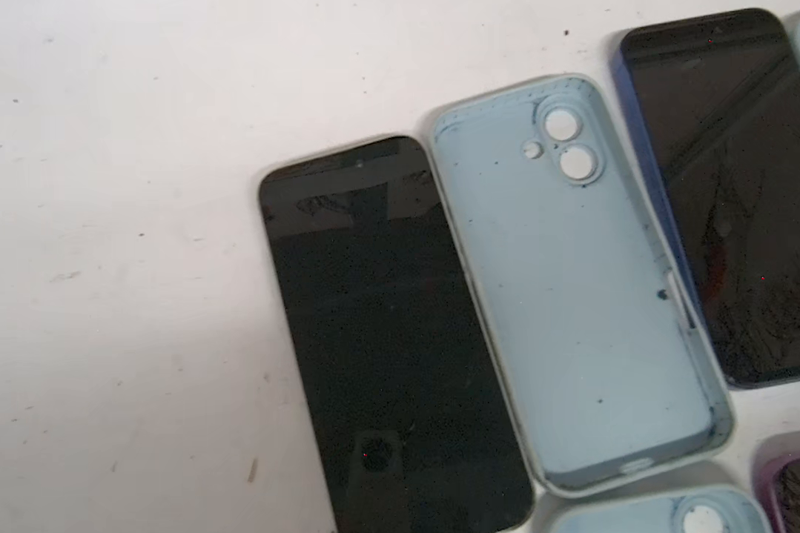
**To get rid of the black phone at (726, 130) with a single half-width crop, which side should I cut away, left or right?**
right

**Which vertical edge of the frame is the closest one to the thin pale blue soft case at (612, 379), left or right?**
right

